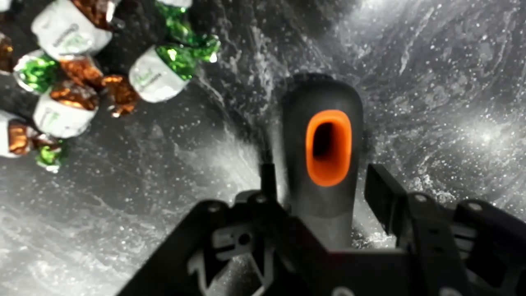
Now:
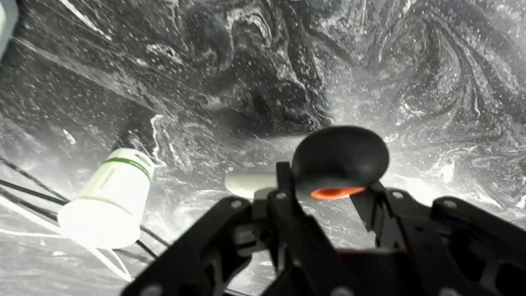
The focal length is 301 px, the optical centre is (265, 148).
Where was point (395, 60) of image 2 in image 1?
[433, 77]
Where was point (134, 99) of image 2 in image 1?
out of view
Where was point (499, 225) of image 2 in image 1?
on the gripper
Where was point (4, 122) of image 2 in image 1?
out of view
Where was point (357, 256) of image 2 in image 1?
on the gripper
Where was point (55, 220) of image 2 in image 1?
out of view
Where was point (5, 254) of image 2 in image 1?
out of view
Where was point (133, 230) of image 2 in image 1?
out of view
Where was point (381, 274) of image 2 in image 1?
on the gripper
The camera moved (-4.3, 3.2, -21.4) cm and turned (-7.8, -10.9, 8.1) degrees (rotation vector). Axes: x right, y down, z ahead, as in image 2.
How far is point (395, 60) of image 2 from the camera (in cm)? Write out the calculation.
In image 1: (433, 77)
Lens distortion: small
Corrected for the turn = (433, 77) rotated by (7.8, 10.9, -8.1) degrees = (512, -14)
Shift in x = 512 - 395 = 117 px
Pixels from centre = 512 - 265 = 247 px
Depth = (focal length · move right - pixels from centre · move ahead) / shift = (301 · (-4.3) - 247 · (-21.4)) / 117 = (-1294.3 - (-5285.8)) / 117 = 3991.5 / 117 = 34.1 cm
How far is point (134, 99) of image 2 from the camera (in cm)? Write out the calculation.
In image 1: out of view, so can't triangulate
Depth by eye ≈ 36.4 cm
